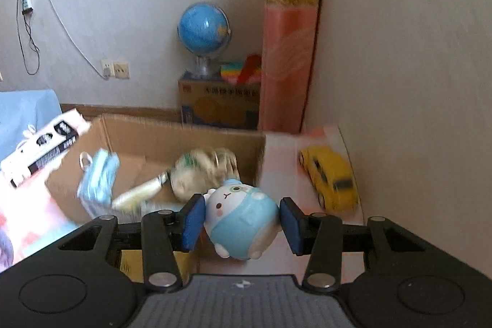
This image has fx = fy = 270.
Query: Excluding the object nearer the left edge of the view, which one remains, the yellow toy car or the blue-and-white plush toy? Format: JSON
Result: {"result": "the yellow toy car"}
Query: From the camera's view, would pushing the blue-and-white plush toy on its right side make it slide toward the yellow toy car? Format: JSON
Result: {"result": "no"}
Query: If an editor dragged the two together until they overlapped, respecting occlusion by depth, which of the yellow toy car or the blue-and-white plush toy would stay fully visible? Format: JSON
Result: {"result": "the blue-and-white plush toy"}
